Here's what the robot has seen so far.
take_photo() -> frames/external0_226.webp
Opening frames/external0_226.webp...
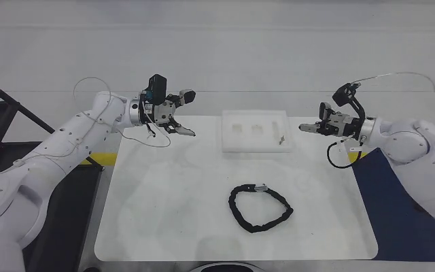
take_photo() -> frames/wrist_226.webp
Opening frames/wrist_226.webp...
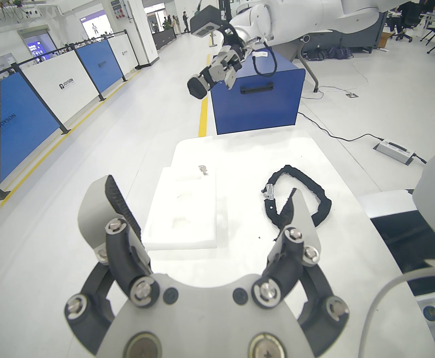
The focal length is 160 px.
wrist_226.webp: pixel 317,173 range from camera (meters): 0.534
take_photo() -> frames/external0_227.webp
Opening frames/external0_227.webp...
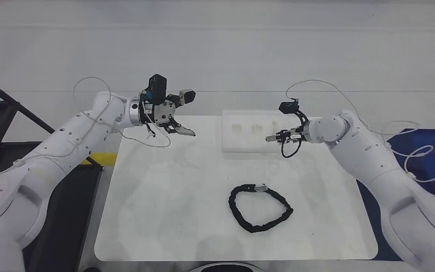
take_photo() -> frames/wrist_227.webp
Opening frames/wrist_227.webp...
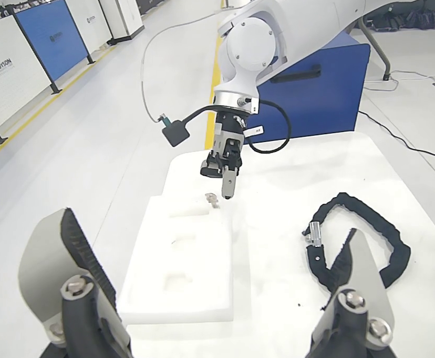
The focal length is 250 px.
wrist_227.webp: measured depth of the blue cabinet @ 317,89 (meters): 0.768
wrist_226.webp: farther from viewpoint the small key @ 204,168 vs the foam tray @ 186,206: small key
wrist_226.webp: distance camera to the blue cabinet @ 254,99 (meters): 0.730
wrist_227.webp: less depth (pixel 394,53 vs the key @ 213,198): key @ 213,198
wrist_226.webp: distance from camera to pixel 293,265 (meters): 0.079
